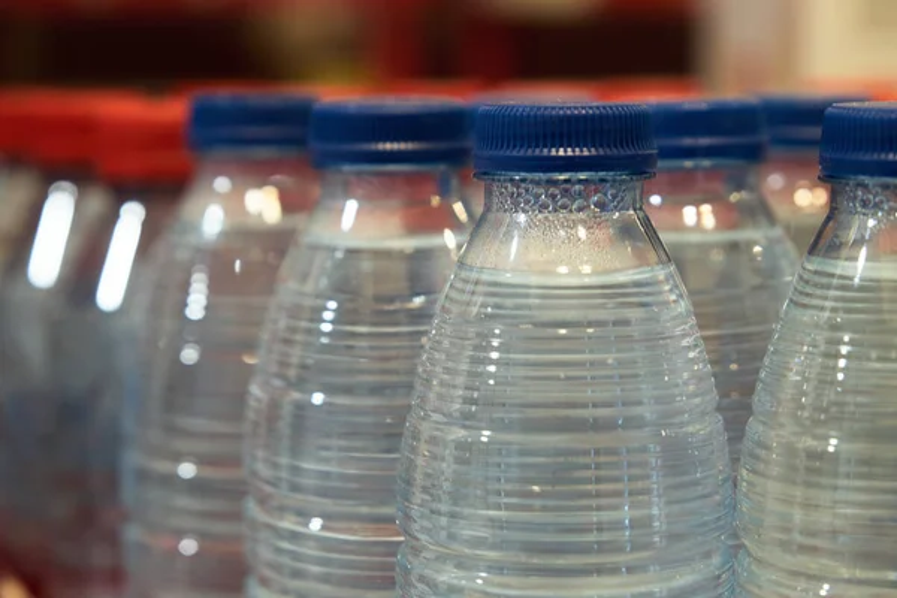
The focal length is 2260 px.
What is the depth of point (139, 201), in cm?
68.7
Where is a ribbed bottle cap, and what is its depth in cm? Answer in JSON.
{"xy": [564, 138], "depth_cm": 39.8}
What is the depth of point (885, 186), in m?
0.397
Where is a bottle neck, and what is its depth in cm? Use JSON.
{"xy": [564, 226], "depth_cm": 41.2}
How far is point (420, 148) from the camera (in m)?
0.466
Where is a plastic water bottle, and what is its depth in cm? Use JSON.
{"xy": [721, 238], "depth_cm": 47.9}
